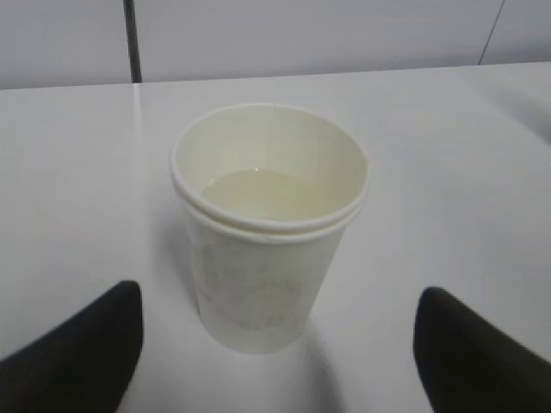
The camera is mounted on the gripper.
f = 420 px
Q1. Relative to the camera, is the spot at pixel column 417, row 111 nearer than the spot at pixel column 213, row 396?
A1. No

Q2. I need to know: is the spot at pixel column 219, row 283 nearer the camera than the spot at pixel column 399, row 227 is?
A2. Yes

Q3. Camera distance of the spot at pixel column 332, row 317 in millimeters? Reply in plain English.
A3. The image puts the spot at pixel column 332, row 317 at a depth of 194 mm.

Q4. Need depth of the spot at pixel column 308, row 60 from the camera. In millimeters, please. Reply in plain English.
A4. The camera is separated from the spot at pixel column 308, row 60 by 421 mm.

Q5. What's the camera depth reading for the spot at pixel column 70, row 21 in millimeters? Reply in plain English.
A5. The spot at pixel column 70, row 21 lies at roughly 330 mm from the camera.

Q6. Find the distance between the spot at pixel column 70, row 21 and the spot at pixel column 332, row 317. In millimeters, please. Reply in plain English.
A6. The direct distance between the spot at pixel column 70, row 21 and the spot at pixel column 332, row 317 works out to 297 mm.

